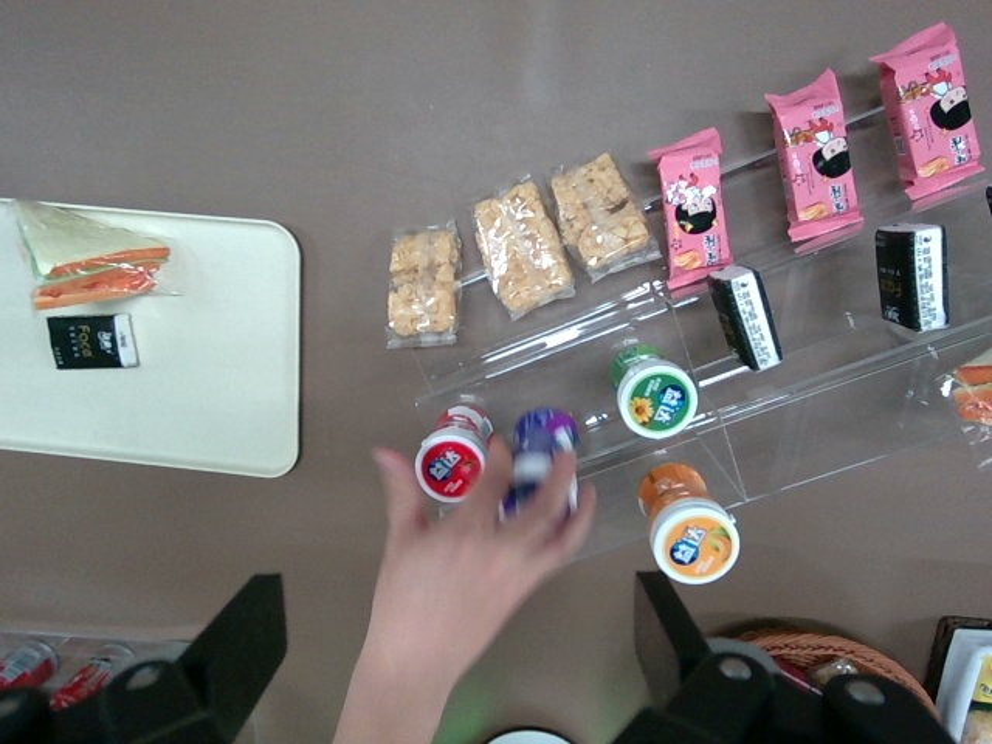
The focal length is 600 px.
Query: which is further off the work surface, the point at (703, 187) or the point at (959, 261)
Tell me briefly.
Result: The point at (703, 187) is higher.
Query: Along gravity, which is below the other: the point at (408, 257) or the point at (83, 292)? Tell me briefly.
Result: It's the point at (408, 257).
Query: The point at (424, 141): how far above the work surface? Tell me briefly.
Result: It's 0.000 metres up.
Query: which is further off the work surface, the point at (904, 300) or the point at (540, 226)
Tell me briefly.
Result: The point at (904, 300) is higher.
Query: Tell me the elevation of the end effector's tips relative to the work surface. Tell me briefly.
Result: The drop is 0.444 metres.
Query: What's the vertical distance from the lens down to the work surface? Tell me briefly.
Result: It's 0.583 metres up.
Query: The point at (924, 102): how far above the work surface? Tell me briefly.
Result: Its height is 0.064 metres.
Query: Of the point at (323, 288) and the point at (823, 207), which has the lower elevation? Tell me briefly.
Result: The point at (323, 288) is lower.
